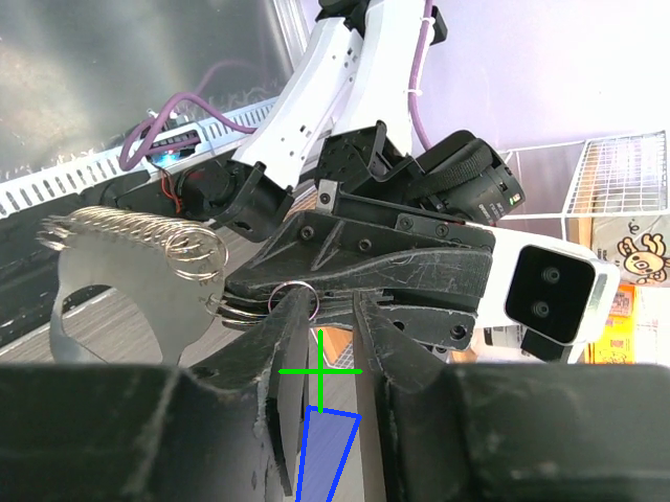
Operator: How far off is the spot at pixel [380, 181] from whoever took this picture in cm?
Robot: 30.5 centimeters.
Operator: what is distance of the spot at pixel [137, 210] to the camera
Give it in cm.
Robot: 46.5 centimeters.
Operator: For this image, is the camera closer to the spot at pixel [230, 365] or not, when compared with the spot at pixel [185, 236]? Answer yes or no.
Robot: Yes.
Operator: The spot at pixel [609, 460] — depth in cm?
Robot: 3.0 centimeters.
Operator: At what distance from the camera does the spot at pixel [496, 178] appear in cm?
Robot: 27.8 centimeters.
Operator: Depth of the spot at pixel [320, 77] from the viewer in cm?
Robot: 43.9 centimeters.
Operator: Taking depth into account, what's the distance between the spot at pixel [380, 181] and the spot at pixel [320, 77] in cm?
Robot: 19.6 centimeters.
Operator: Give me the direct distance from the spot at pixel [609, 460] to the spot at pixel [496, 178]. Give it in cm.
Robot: 27.2 centimeters.
